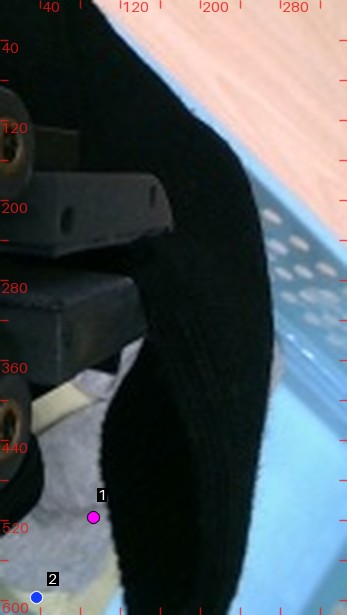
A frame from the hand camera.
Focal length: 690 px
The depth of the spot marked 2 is 299mm.
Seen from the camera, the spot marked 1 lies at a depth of 288mm.
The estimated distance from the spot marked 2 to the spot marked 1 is 44mm.
